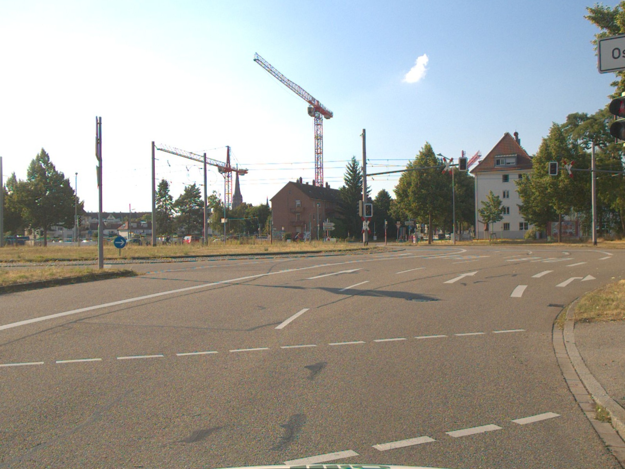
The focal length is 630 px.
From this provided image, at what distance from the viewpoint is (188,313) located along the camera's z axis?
38.9ft

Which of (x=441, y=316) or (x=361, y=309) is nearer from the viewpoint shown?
(x=441, y=316)

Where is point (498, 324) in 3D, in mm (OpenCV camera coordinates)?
(3069, 1416, 10441)

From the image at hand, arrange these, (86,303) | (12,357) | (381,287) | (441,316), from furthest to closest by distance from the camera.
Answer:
(381,287)
(86,303)
(441,316)
(12,357)

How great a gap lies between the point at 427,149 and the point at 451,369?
245 ft

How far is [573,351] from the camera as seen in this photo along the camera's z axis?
8.23 m

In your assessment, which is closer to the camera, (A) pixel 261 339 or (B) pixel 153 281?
(A) pixel 261 339

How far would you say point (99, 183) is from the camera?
69.7 ft

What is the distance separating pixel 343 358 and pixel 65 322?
5.36m

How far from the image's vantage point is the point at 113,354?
7813mm

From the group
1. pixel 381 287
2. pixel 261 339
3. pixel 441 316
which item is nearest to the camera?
pixel 261 339

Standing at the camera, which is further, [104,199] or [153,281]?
[104,199]

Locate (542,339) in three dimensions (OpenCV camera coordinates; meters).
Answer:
(3.31, 1.44, 9.13)

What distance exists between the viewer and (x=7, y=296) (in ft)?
48.7

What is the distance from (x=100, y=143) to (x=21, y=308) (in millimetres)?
10013

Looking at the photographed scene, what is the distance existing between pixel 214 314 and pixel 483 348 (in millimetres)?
5297

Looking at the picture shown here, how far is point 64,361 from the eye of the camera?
7351 mm

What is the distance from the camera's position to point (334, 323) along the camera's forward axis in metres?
10.5

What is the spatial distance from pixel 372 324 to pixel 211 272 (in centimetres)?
1308

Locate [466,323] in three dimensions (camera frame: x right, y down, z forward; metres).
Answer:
(2.58, 1.42, 10.55)

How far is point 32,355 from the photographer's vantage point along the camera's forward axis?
7663 millimetres

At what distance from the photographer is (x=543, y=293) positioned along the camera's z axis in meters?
15.2

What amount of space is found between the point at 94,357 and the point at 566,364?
565cm
